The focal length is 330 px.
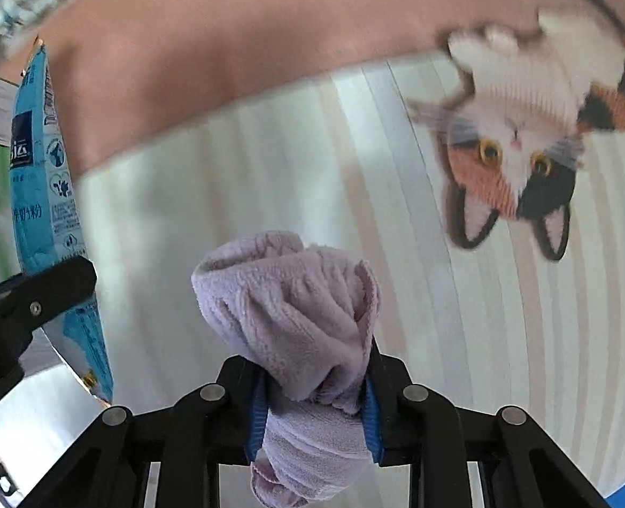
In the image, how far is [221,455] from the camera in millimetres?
64

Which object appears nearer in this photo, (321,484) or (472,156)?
(321,484)

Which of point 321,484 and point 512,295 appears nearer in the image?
point 321,484

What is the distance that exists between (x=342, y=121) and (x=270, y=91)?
4.7cm

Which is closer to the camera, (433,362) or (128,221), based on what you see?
(433,362)

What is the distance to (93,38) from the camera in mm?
193

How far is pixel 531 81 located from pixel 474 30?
0.159 ft

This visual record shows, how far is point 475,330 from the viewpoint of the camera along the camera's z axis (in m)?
0.17

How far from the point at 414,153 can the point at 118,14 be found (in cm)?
26.8

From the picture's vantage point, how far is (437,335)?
0.17m

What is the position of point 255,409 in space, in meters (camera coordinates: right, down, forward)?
(-0.015, 0.041, 0.079)

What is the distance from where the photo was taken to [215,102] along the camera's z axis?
0.594ft

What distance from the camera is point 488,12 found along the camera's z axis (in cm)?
15.2

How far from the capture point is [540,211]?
0.16m

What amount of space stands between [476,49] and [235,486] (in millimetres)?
339

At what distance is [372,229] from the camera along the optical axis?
172mm

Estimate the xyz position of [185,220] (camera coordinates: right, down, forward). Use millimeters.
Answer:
(-76, -20, 187)

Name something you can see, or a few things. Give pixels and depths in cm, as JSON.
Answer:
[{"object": "pink blanket", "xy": [294, 6], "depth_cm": 16.9}, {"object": "lilac fleece cloth", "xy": [294, 305], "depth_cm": 8.7}, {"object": "striped cream sheet", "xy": [262, 161], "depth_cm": 17.9}]
